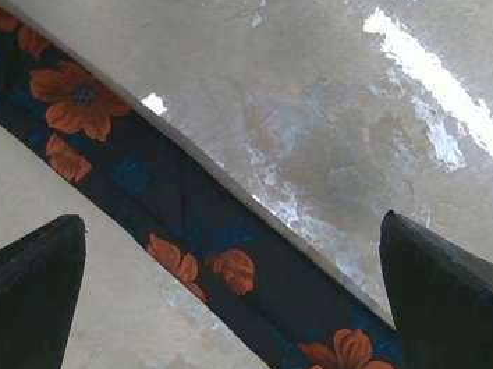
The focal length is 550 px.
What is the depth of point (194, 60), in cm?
23.3
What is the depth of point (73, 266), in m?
0.136
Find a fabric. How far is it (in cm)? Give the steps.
Position in the image: (300, 320)
Opposite edges: (159, 262), (225, 188)
Apparent size = √((225 − 159)² + (262 − 188)²) = 99 px
True size ≈ 4.5 cm
Depth = focal length × true size ÷ apparent size = 550 × 4.5 ÷ 99 = 25.0 cm
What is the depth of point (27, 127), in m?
0.245
